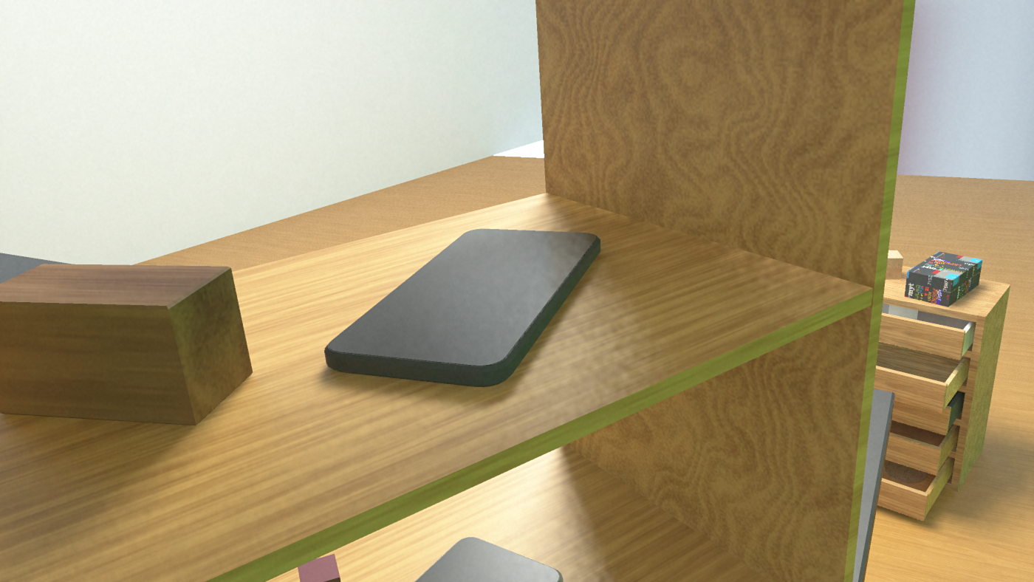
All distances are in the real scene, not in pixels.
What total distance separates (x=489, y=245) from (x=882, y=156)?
18.0 cm

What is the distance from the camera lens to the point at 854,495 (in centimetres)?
38.2

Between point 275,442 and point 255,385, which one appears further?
point 255,385

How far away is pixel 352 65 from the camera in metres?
4.434

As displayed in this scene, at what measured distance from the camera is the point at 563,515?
50.8 centimetres

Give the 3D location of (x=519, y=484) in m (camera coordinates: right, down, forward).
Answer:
(0.002, 0.128, 0.541)

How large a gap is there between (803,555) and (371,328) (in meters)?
0.256

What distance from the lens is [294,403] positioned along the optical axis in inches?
11.11

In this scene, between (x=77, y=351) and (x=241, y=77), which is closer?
(x=77, y=351)

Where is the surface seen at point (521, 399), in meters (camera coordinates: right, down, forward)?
(0.001, 0.037, 0.274)

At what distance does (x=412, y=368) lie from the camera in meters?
0.289

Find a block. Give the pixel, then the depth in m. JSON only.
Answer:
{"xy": [120, 342], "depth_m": 0.265}

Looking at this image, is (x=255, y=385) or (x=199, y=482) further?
(x=255, y=385)

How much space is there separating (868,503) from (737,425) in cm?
14.4

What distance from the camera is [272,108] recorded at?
412.3 centimetres

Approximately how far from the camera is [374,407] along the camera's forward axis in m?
0.276

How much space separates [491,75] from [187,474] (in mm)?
5211

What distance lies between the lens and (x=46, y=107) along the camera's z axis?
334.7cm
